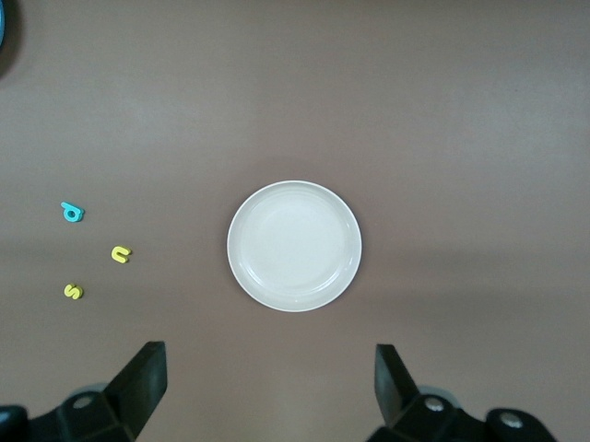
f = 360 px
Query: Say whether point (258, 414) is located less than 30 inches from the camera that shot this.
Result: Yes.
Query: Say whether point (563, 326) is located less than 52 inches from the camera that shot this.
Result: Yes.
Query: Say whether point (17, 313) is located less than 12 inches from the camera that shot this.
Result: No.
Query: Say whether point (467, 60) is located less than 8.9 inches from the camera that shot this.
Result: No.
